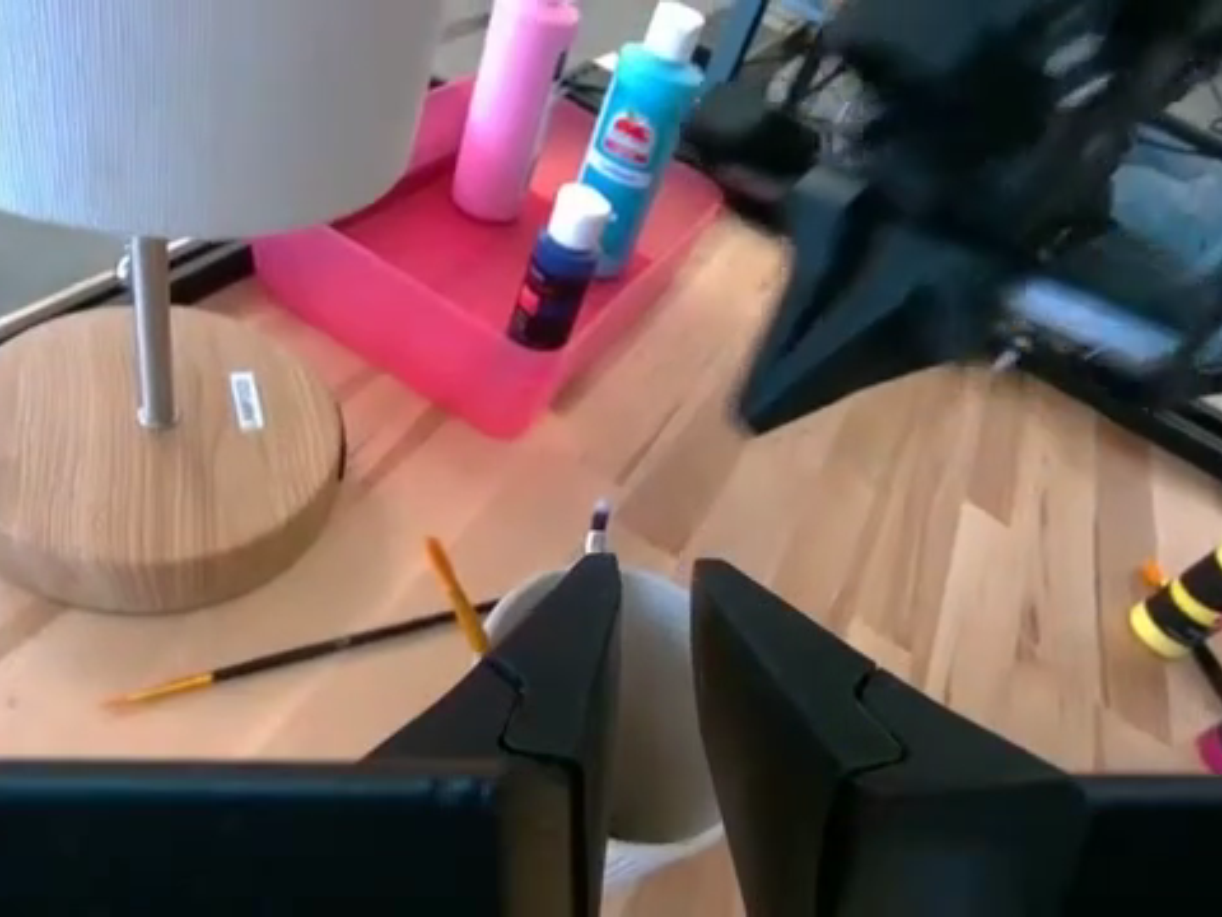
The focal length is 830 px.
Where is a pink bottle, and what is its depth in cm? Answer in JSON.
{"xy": [502, 80], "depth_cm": 49.7}
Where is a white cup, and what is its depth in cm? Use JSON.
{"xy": [665, 739], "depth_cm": 26.0}
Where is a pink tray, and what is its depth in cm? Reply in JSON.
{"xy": [400, 278], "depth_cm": 38.2}
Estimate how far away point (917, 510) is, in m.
0.489
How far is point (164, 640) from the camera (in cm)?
29.8
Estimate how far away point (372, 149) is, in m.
0.213
